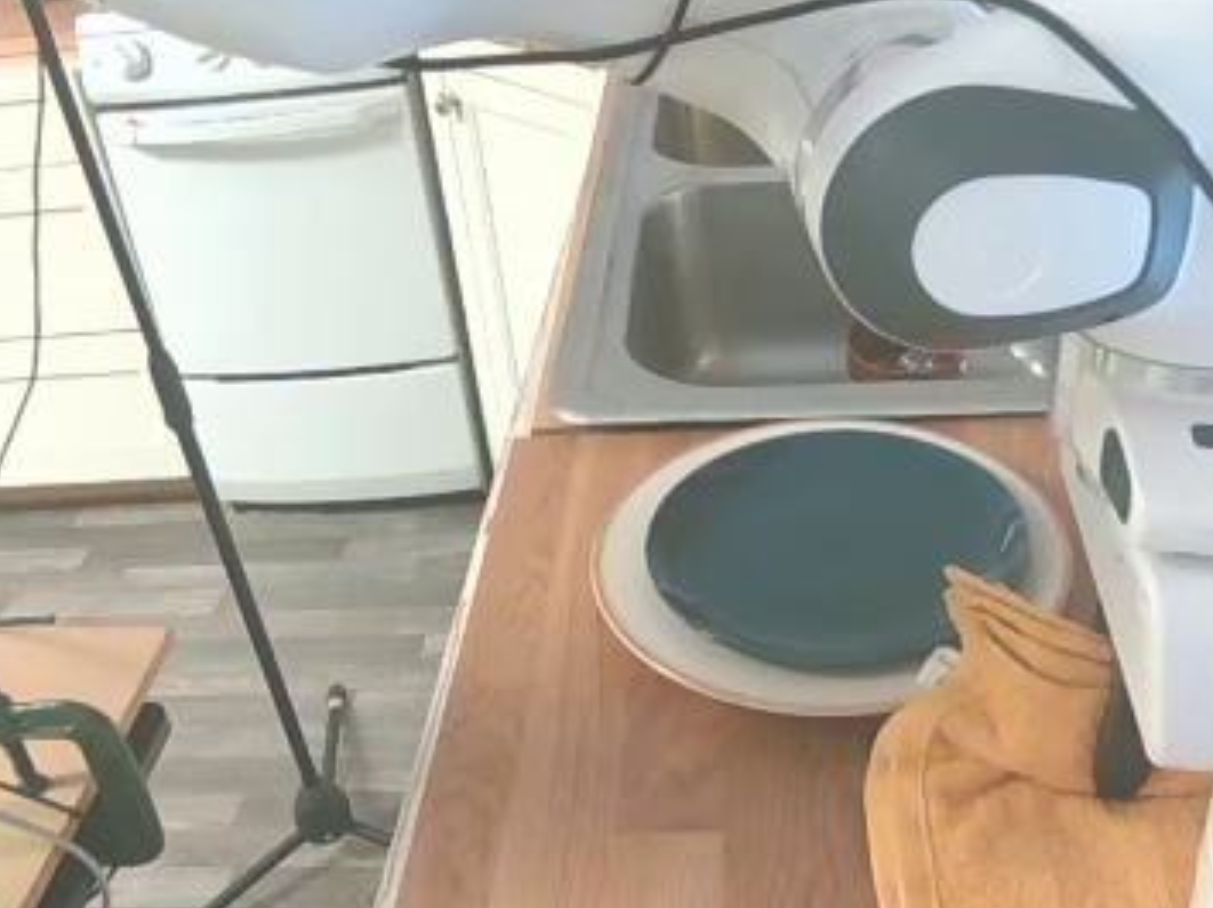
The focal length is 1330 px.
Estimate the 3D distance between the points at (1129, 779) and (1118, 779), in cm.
0.4
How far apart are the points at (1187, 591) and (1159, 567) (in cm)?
1.1
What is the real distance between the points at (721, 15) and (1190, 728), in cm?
28.9
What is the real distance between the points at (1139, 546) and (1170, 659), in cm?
3.7
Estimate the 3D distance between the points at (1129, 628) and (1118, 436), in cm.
8.2
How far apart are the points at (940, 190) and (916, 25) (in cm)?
8.6
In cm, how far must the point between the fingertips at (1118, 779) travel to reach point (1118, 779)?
1.3
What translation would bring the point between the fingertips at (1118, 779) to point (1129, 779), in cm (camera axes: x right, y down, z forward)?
-0.1, -0.3, -1.3
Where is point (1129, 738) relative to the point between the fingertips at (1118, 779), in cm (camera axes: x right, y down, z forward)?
-0.7, -2.4, -2.9
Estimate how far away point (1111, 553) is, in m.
0.500
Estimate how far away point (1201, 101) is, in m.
0.384
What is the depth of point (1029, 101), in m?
0.380
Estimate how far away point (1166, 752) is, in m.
0.426
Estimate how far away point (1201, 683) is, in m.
0.414
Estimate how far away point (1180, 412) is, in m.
0.427
